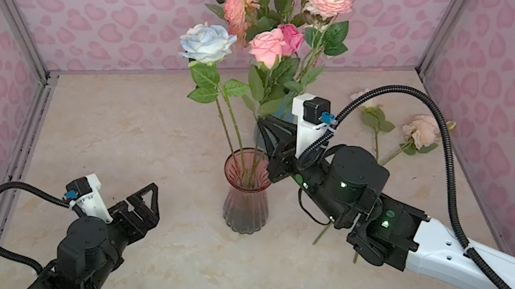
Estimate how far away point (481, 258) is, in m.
0.470
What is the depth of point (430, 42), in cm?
118.5
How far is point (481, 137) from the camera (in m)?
1.026
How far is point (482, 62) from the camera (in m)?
1.016
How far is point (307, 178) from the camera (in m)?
0.586
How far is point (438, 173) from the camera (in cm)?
101.2
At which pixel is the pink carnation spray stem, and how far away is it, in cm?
(237, 8), 76.3 cm
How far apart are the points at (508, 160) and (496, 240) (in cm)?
18.9
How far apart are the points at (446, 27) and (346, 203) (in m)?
0.833
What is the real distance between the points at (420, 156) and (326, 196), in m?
0.605
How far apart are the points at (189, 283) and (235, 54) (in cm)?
50.5
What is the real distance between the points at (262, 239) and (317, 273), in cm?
13.4
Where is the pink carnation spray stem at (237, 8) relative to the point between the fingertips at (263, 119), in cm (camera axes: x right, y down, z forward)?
-3.9, -20.9, 8.3
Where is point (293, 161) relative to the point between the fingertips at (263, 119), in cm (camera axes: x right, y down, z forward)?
3.5, 6.1, -7.7
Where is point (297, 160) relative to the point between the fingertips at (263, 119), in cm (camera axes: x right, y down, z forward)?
4.1, 5.9, -8.1
